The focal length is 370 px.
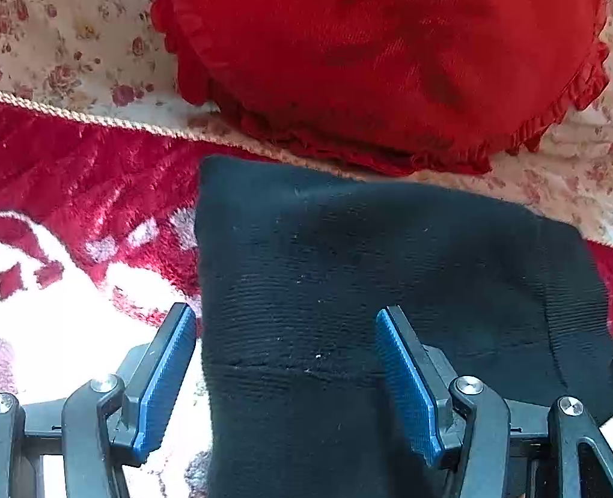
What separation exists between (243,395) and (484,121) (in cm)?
27.5

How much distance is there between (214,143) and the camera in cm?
24.4

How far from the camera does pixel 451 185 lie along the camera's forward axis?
30.6cm

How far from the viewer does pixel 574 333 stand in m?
0.151

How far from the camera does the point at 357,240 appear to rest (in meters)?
0.145

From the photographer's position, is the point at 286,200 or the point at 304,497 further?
the point at 286,200

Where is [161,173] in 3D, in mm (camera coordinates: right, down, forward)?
(-91, -47, 217)

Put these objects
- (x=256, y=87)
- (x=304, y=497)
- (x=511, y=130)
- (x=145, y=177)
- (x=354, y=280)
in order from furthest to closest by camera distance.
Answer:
(x=511, y=130)
(x=256, y=87)
(x=145, y=177)
(x=354, y=280)
(x=304, y=497)

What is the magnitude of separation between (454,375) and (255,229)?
85 mm

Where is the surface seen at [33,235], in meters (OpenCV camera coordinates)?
(-0.168, -0.006, 0.183)

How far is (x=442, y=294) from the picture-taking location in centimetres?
15.0

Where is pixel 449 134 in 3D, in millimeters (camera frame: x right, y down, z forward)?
(117, -91, 275)

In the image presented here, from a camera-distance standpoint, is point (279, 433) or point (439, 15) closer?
point (279, 433)

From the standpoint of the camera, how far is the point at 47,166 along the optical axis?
0.689 feet

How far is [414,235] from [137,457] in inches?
5.18

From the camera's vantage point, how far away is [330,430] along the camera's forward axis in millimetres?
108

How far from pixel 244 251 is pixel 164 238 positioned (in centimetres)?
7.8

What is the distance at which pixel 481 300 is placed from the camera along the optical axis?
6.08 inches

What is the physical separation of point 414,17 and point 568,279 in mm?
186

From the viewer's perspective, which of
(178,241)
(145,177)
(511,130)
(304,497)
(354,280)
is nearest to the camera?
(304,497)

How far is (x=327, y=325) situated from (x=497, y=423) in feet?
0.226

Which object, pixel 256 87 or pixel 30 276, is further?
pixel 256 87

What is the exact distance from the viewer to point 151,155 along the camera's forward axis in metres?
0.225
